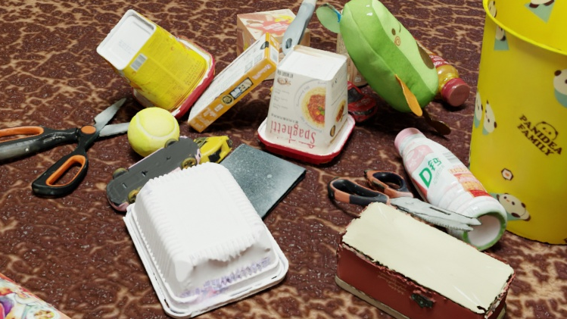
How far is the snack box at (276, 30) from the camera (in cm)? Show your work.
Opposite edges: (237, 39), (309, 30)
Physical size across the view: about 11.7 cm
Size in the image = sqrt((309 - 237)^2 + (39 - 30)^2) = 73 px
Focal length: about 690 px
Distance = focal length * physical size / size in the image = 690 * 11.7 / 73 = 110.6 cm
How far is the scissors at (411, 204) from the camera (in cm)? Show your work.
Opposite edges: (327, 186), (481, 223)
Physical size across the view: about 18.2 cm
Size in the image = sqrt((481 - 327)^2 + (223 - 186)^2) = 158 px
Distance = focal length * physical size / size in the image = 690 * 18.2 / 158 = 79.5 cm
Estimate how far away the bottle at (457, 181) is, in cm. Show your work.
Opposite edges: (397, 134), (497, 242)
Physical size across the view: about 17.8 cm
Size in the image = sqrt((497 - 397)^2 + (242 - 134)^2) = 147 px
Distance = focal length * physical size / size in the image = 690 * 17.8 / 147 = 83.6 cm
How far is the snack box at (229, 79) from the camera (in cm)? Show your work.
Opposite edges: (188, 124), (278, 46)
Physical size across the view: about 16.3 cm
Size in the image = sqrt((278 - 188)^2 + (124 - 46)^2) = 119 px
Distance = focal length * physical size / size in the image = 690 * 16.3 / 119 = 94.5 cm
